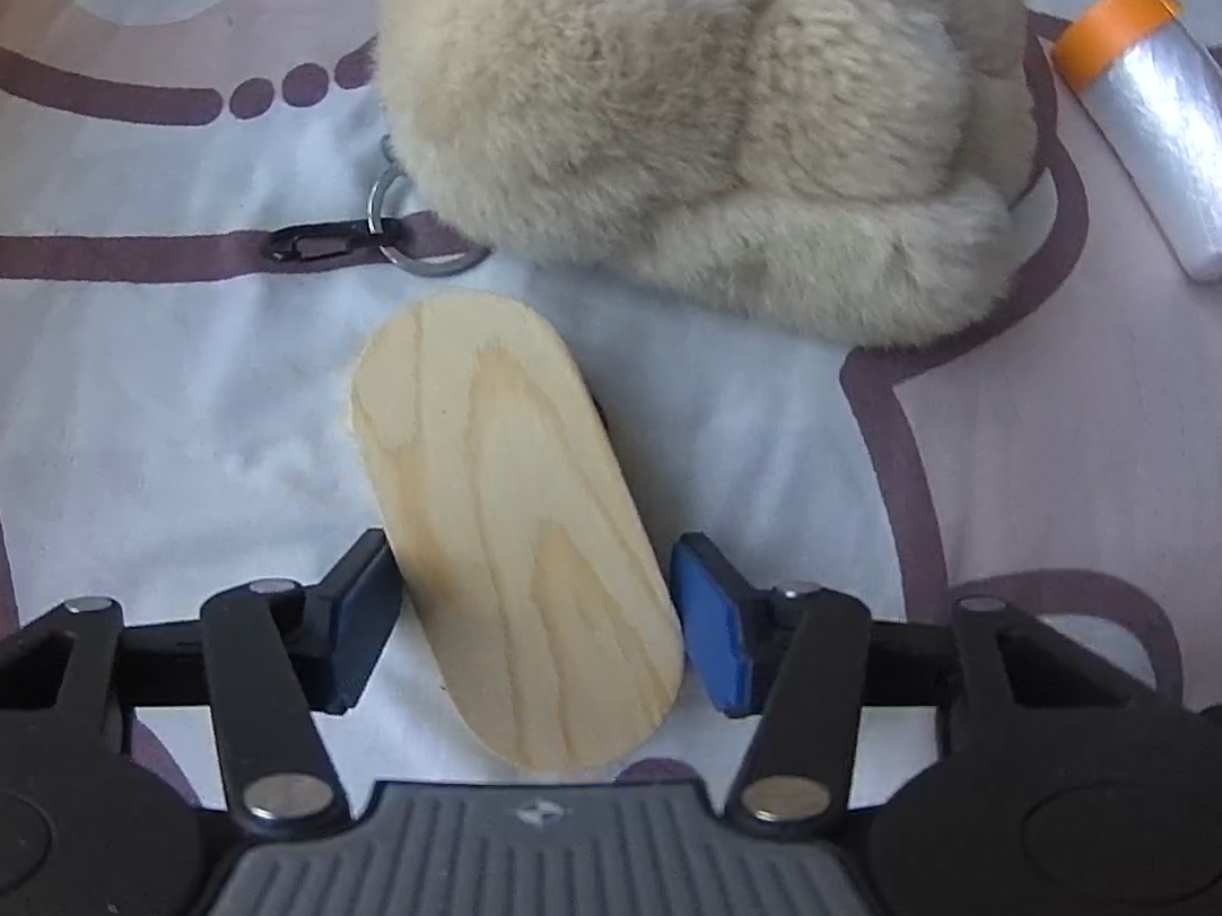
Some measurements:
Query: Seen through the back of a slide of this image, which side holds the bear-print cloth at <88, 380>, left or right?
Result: Right
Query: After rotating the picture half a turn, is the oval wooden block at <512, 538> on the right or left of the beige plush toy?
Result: Right
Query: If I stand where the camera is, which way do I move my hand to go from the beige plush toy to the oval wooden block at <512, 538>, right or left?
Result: Left
